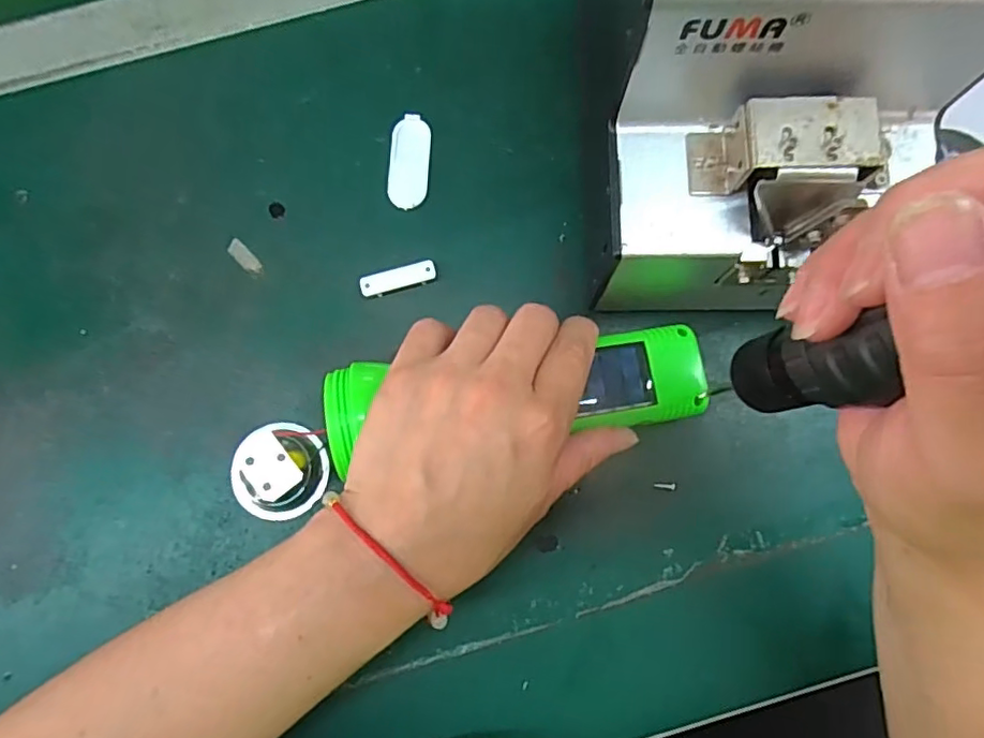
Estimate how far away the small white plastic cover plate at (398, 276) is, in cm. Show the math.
Edges: (359, 289), (436, 268)
Real span ≈ 4.0 cm
Apparent span = √((436 - 359)² + (289 - 268)²) = 80 px
Focal length ≈ 620 px
Depth = focal length × real span / apparent span = 620 × 4.0 / 80 = 31.0 cm
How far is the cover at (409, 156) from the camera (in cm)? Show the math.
Edges: (413, 113), (405, 211)
Real span ≈ 5.2 cm
Apparent span = √((413 - 405)² + (211 - 113)²) = 98 px
Depth = focal length × real span / apparent span = 620 × 5.2 / 98 = 32.9 cm
